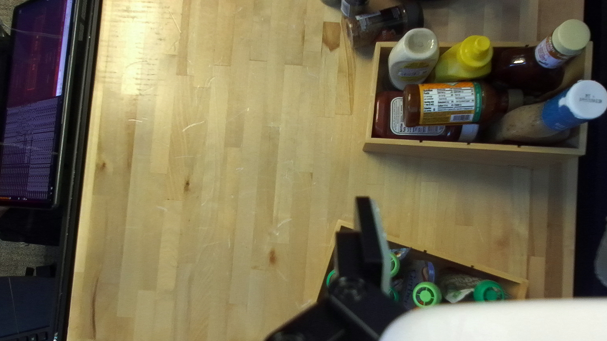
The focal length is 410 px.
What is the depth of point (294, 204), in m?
0.640
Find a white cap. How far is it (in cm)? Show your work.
Pixel: (570, 36)
Edges: (557, 27), (585, 46)
Span in the image = √((585 − 557)² + (46 − 27)²) = 34 px
Real span ≈ 3.4 cm
Distance = focal length × real span ÷ span in the image = 410 × 3.4 ÷ 34 = 41.0 cm
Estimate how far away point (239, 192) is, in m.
0.642
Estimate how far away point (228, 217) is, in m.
0.640
